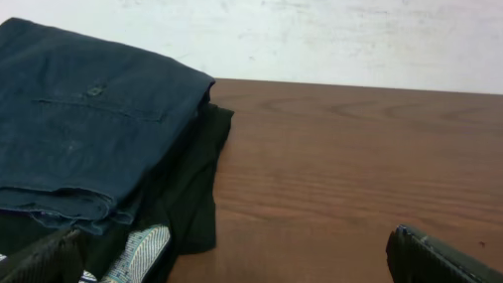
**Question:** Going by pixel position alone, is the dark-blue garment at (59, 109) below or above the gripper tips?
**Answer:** Above

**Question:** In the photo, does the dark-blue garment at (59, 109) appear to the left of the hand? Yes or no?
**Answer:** Yes

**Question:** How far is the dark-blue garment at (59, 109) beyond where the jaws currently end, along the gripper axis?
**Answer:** 18.0 cm

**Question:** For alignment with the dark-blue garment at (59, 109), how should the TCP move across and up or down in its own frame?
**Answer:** 15.2 cm to the left, 3.3 cm down

